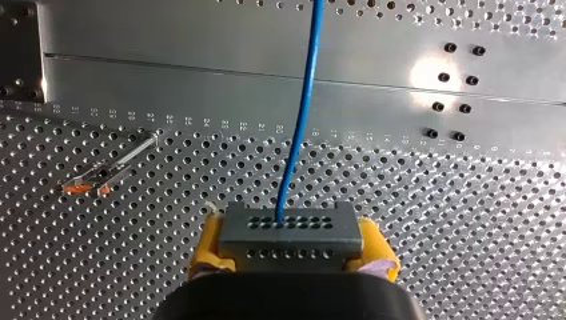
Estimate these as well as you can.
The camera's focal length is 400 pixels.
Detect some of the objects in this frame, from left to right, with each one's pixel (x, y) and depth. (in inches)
- dark metal plate: [20, 52]; 16.1 in
- metal tool with orange: [99, 178]; 12.7 in

